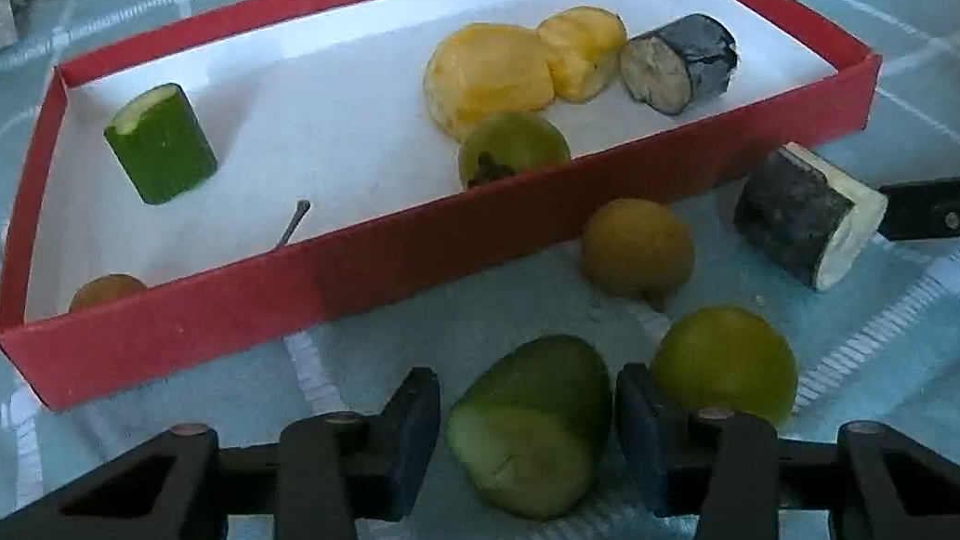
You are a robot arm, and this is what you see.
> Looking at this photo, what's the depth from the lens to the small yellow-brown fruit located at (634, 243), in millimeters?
about 183 mm
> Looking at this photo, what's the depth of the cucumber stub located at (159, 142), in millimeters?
about 219 mm
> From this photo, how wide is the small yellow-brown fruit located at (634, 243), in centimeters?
about 3.2 cm
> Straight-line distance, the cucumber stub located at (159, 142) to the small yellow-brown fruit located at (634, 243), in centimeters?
about 16.4 cm
